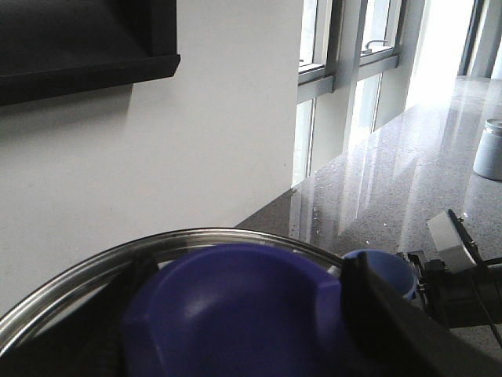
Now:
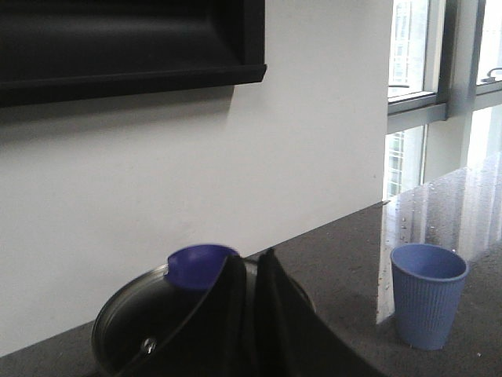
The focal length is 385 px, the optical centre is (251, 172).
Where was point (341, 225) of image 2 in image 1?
[256, 221]
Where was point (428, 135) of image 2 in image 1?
[317, 108]
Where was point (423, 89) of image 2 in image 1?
[313, 62]
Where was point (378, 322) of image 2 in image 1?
hidden
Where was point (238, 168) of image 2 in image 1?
[143, 179]
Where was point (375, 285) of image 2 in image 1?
hidden
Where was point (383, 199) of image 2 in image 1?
[292, 185]
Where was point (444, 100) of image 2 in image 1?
[331, 72]
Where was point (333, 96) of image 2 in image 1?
[248, 84]
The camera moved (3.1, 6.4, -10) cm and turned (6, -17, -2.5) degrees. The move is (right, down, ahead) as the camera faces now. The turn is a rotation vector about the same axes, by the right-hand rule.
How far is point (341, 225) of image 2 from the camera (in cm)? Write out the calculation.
In image 1: (256, 221)
Lens distortion: small
Corrected for the turn = (256, 221) rotated by (-6, 17, 2.5) degrees = (372, 269)
Shift in y = 269 - 225 = 44 px
Pixels from centre = 269 - 172 = 97 px
Depth = (focal length * move down - pixels from centre * move ahead) / shift = (385 * 6.4 - 97 * (-10)) / 44 = (2464 - (-970)) / 44 = 3434 / 44 = 78.0 cm
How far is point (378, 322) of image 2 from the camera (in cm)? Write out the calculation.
In image 1: hidden, so can't triangulate
Estimated depth ~ 50.8 cm
